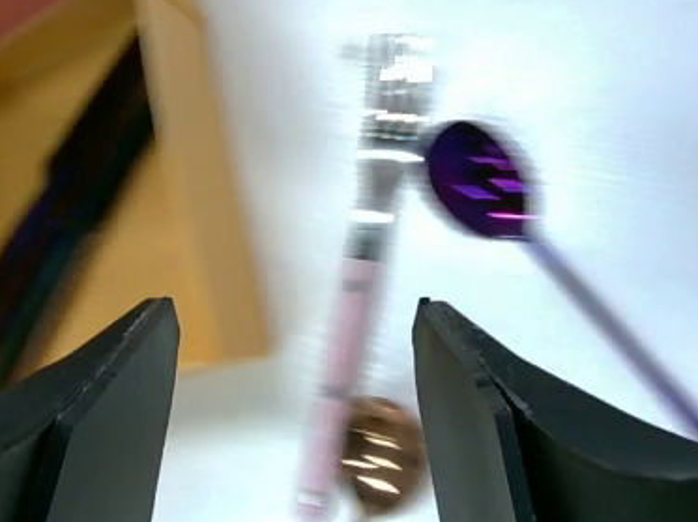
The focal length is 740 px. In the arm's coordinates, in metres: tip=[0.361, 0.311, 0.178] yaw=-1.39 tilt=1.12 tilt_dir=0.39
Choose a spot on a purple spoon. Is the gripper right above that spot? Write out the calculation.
Purple spoon: pixel (481, 186)
Where the gripper would land: (467, 348)
Offset right in the image: about 0.014 m
Offset up in the image: about 0.062 m
Image right, in the arm's axes = (cos(yaw), sin(yaw)) = (cos(-1.39), sin(-1.39)) = (0.180, -0.984)
Image up, in the arm's axes = (-sin(yaw), cos(yaw)) = (0.984, 0.180)
Move = offset right * image right + offset up * image up = 0.014 * (0.180, -0.984) + 0.062 * (0.984, 0.180) = (0.064, -0.003) m
Goal = tip + move = (0.361, 0.311) + (0.064, -0.003) = (0.425, 0.308) m
Distance to move = sqrt(0.064^2 + (-0.003)^2) = 0.064 m
Lined up (within 0.02 m)? 0.064 >= 0.02, so no
